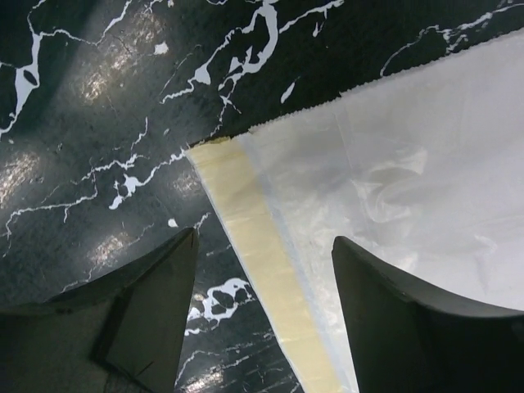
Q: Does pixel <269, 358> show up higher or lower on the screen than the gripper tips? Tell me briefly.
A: Pixel <269, 358> is lower in the photo.
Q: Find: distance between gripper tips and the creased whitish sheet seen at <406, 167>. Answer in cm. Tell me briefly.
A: Looks like 8.2 cm.
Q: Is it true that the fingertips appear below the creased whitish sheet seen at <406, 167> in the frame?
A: Yes.
